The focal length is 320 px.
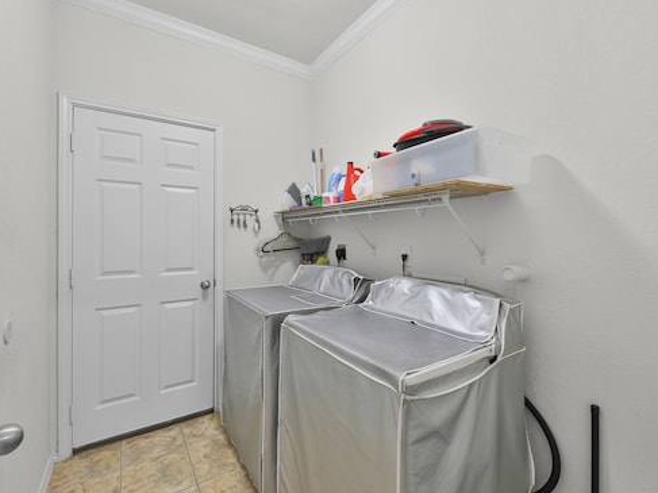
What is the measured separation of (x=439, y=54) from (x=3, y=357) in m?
2.30

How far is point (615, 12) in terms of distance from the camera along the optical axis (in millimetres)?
1134

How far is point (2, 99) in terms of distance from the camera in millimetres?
989

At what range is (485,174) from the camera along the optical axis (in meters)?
1.24

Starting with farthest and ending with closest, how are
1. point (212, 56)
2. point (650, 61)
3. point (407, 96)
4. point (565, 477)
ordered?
1. point (212, 56)
2. point (407, 96)
3. point (565, 477)
4. point (650, 61)

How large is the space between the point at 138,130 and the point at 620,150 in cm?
245

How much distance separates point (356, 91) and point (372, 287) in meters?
1.46

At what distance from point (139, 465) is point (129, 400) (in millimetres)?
403

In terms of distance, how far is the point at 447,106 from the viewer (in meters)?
1.66

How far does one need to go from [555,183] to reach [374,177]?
72 centimetres

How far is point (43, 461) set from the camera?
1.56 metres

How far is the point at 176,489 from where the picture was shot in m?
1.60

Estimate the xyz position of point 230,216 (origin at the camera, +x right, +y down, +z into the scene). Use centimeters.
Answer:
(-77, -23, 238)

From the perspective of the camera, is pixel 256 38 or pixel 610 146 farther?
pixel 256 38

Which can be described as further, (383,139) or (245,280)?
(245,280)

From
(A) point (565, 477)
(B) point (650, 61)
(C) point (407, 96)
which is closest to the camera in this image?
(B) point (650, 61)

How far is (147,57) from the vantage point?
2.03 metres

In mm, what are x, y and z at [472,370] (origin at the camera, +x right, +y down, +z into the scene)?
(454, 399, 1054)

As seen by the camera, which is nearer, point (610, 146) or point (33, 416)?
point (610, 146)

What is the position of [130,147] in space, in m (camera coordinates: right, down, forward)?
(-1.31, -0.65, 1.97)

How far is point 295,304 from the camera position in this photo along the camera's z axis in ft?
5.89

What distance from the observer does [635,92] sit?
1.10 m

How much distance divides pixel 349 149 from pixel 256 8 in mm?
1096
